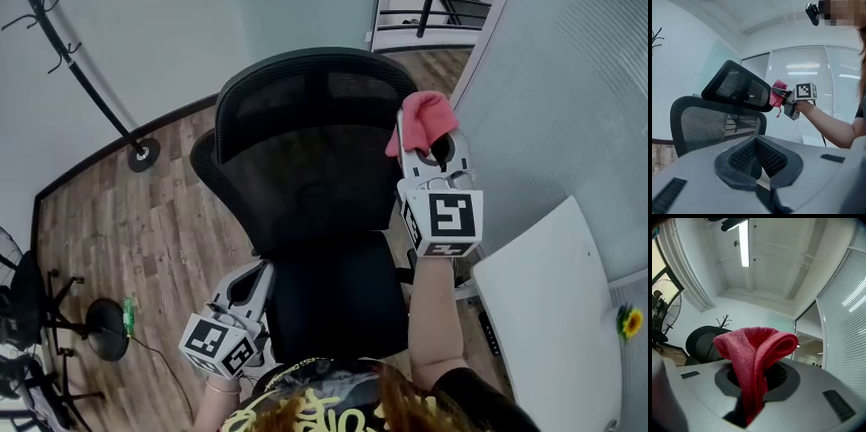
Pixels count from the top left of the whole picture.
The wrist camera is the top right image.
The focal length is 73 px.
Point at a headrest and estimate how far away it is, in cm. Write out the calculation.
Location: (738, 91)
Endpoints: (735, 106), (743, 68)
Size in the image = sqrt((743 - 735)^2 + (106 - 68)^2) = 39 px
Physical size ≈ 17.2 cm
Distance from the camera = focal length * physical size / size in the image = 73 * 17.2 / 39 = 32.2 cm
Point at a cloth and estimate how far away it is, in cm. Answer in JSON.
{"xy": [777, 98], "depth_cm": 34.4}
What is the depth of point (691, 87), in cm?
108.8
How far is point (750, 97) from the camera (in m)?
0.365
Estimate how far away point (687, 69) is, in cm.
100.3
